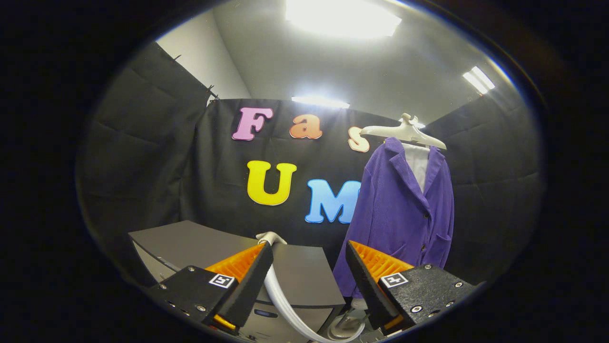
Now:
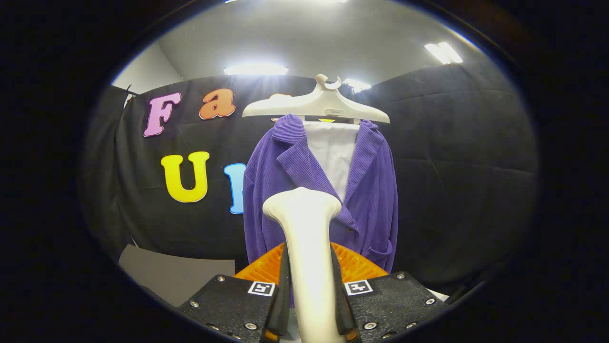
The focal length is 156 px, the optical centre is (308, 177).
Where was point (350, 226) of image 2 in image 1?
[428, 210]
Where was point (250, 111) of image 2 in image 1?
[368, 131]
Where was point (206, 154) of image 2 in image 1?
[294, 167]
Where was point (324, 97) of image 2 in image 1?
[407, 129]
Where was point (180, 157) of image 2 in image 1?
[268, 164]
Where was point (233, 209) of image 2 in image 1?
[308, 218]
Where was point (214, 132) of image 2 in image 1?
[302, 150]
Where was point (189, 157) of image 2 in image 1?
[277, 166]
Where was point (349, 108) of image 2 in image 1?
[422, 138]
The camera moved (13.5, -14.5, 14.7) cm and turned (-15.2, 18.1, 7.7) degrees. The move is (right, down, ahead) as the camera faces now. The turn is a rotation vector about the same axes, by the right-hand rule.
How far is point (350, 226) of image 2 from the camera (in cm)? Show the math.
Match in image 1: (428, 210)
Lens distortion: too large to triangulate
Estimated depth ≈ 29.2 cm
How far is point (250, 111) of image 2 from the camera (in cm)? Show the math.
Match in image 1: (368, 131)
Lens distortion: too large to triangulate
Estimated depth ≈ 27.9 cm
